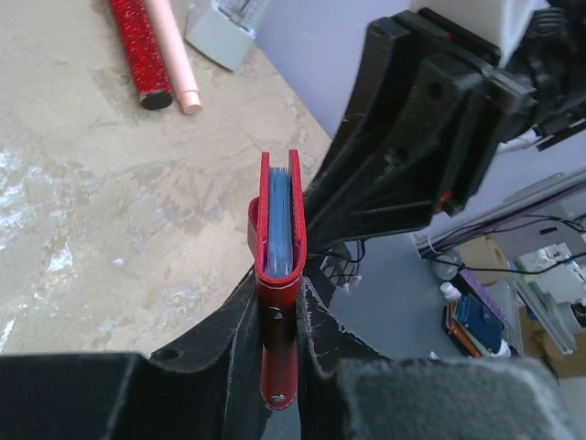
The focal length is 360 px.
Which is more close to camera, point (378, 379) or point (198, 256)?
Point (378, 379)
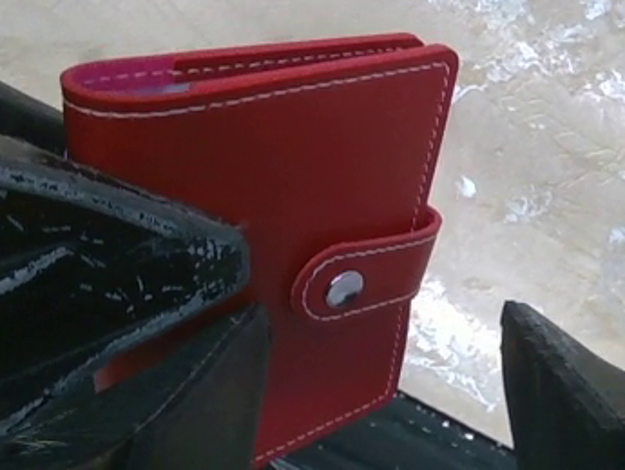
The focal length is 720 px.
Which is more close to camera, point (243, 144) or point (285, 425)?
Point (243, 144)
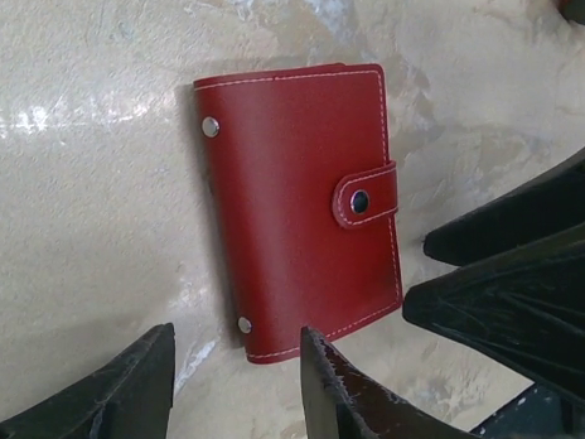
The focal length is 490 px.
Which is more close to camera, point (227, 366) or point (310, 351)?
Point (310, 351)
